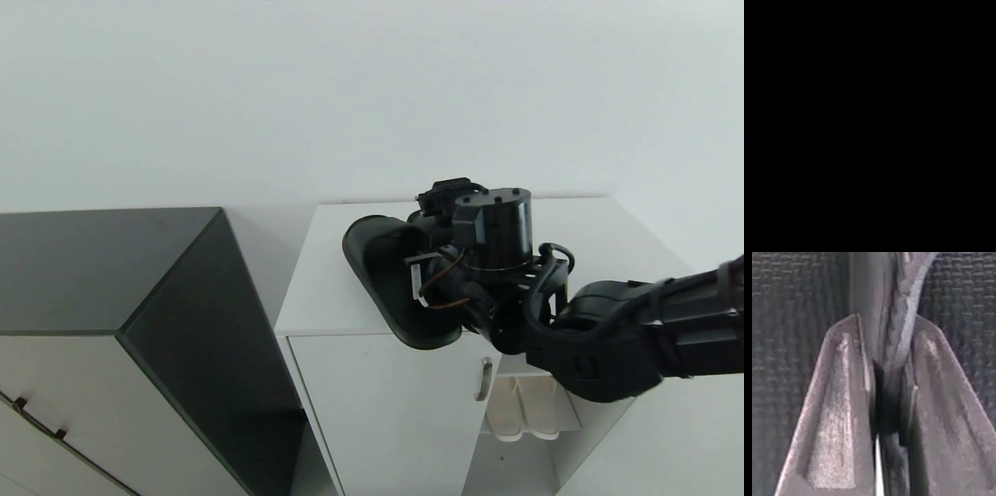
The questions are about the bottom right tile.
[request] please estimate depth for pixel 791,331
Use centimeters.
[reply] Pixel 791,331 sits about 15.2 centimeters away.
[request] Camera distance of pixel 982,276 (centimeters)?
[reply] Close to 16.2 centimeters.
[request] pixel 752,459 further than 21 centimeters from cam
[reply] no
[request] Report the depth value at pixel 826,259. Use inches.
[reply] I'd say 6.3 inches.
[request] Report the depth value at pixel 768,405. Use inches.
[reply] Somewhere near 5.7 inches.
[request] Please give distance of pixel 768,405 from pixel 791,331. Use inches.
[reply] My estimate is 0.9 inches.
